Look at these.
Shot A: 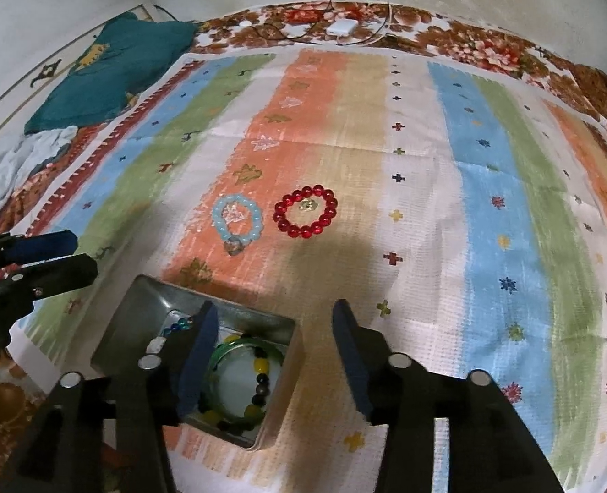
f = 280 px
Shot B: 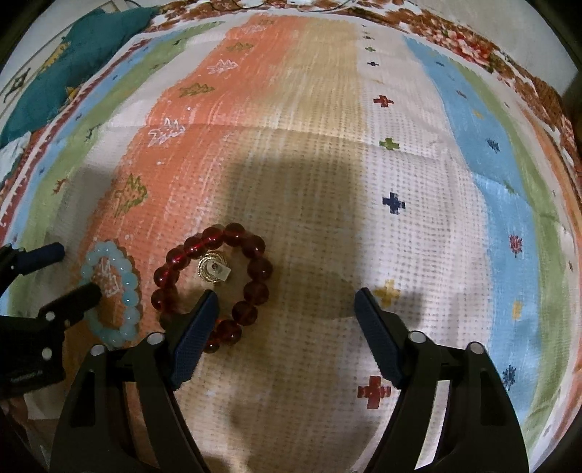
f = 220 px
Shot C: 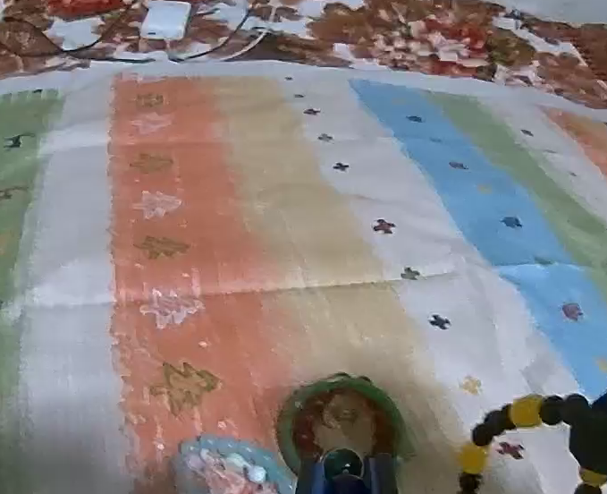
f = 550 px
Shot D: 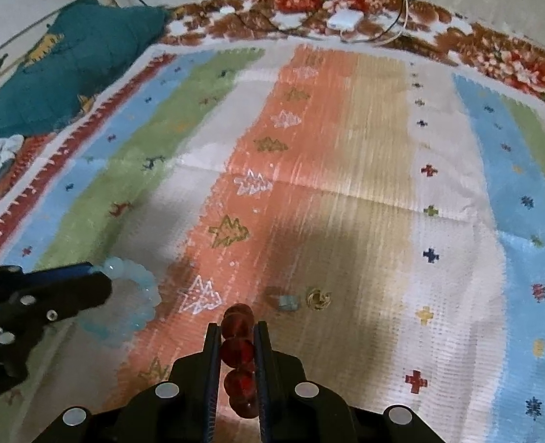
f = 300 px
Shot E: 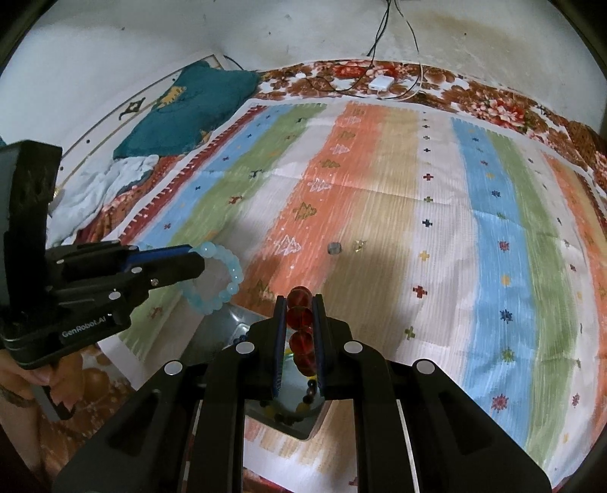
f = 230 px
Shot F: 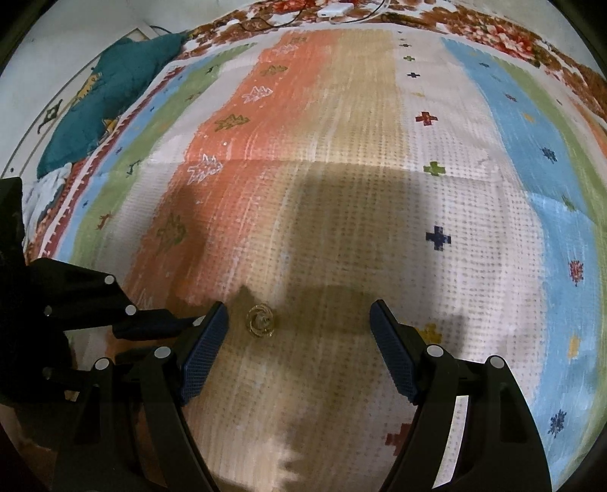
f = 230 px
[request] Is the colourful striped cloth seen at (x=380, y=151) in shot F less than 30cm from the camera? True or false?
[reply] True
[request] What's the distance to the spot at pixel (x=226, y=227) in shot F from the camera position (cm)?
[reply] Its depth is about 15.6cm.
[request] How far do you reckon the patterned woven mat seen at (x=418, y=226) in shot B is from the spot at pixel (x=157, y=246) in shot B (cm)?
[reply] It's about 16.7cm.
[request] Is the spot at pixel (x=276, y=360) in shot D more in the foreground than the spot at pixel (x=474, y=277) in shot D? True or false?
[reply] True
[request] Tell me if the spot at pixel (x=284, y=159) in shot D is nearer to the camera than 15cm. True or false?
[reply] False
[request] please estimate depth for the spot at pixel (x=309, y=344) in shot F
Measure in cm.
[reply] Depth: 11.5cm.
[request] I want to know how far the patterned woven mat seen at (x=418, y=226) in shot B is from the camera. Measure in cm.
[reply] I'd say 12.7cm.
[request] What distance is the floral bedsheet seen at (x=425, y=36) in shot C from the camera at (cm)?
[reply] Its depth is about 92.7cm.
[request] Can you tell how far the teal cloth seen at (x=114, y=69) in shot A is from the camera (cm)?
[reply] Roughly 53.8cm.
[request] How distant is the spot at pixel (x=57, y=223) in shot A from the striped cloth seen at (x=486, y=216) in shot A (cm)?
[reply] The distance is about 63.5cm.
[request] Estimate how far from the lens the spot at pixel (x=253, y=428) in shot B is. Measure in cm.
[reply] Depth: 8.6cm.
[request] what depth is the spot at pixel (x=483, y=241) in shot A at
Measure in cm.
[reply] The depth is 26.8cm.
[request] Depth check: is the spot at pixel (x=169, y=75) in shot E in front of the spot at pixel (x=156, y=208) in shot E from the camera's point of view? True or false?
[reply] False
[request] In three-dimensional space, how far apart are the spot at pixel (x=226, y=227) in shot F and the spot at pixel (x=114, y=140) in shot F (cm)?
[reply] I get 42.9cm.
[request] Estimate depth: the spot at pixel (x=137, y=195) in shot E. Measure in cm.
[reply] Maybe 50.5cm.
